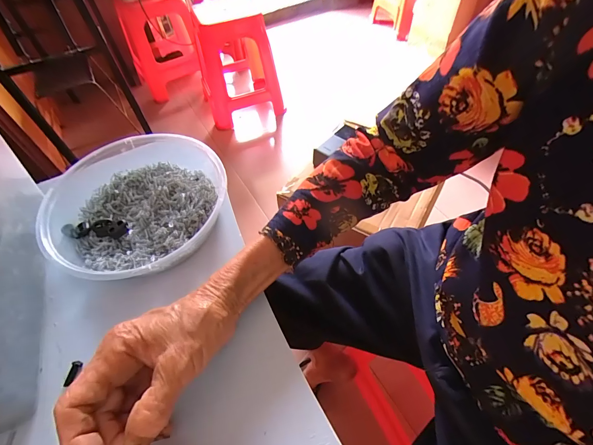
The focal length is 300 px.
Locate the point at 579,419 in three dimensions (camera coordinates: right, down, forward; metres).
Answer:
(0.202, 0.140, 0.214)

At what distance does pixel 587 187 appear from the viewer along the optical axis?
0.617 ft

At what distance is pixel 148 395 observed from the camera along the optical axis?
0.616ft

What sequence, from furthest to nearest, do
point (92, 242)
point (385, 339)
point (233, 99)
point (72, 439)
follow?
1. point (233, 99)
2. point (385, 339)
3. point (92, 242)
4. point (72, 439)

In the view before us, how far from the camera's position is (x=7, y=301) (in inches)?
9.58

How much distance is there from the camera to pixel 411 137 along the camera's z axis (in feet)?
0.930

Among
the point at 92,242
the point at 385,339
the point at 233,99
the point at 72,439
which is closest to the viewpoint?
the point at 72,439

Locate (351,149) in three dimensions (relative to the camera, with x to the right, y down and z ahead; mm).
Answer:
(57, -77, 318)

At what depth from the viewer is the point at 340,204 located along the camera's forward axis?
0.301 metres

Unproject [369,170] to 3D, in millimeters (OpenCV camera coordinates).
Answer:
(74, -53, 308)

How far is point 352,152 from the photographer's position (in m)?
0.312

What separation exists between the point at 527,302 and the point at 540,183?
0.325 ft

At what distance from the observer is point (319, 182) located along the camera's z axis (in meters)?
0.298

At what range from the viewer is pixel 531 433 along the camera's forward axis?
271mm

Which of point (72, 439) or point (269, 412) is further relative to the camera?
point (269, 412)

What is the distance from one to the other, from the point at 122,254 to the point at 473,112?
351mm

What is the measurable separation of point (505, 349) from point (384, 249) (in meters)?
0.200

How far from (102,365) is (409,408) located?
2.887ft

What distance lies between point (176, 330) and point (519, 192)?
28.1 centimetres

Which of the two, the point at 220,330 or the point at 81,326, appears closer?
the point at 220,330

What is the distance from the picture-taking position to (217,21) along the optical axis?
4.337 feet

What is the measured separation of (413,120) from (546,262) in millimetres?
156

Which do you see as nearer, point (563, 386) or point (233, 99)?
point (563, 386)
